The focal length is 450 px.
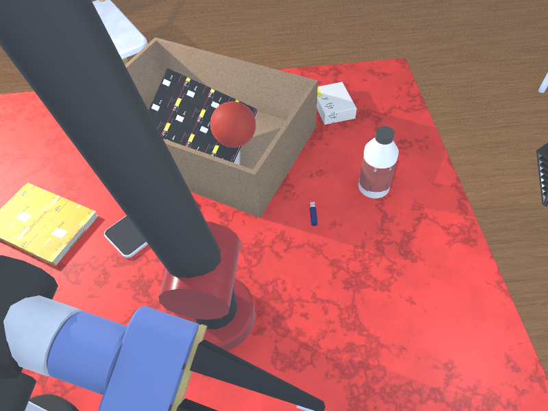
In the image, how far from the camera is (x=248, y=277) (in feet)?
2.430

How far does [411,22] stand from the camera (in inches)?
97.01

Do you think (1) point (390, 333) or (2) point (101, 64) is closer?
(2) point (101, 64)

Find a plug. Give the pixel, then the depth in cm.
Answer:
(313, 214), 79.9 cm

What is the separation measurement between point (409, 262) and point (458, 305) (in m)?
0.101

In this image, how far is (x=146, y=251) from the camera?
779 millimetres

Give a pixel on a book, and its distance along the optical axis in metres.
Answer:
(190, 114), 0.848 metres

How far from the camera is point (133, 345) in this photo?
0.370 metres

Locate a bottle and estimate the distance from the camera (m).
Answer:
(378, 164), 0.754 m

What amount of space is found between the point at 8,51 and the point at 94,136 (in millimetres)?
79

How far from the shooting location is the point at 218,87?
98.0 cm

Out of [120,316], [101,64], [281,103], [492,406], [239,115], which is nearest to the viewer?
[101,64]

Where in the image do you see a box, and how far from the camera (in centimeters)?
(335, 103), 94.6 centimeters

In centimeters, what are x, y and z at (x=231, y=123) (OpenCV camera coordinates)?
(-7.2, -14.0, 76.4)

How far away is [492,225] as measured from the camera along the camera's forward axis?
1647mm

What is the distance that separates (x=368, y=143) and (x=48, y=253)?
1.909ft

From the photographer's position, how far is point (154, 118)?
85.1 centimetres

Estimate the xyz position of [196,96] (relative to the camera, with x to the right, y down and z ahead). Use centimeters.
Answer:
(-14.7, -20.7, 84.6)

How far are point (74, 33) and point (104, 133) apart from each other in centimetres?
7.9

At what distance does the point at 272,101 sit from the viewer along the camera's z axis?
0.938 m

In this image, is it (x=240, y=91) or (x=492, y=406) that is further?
(x=240, y=91)
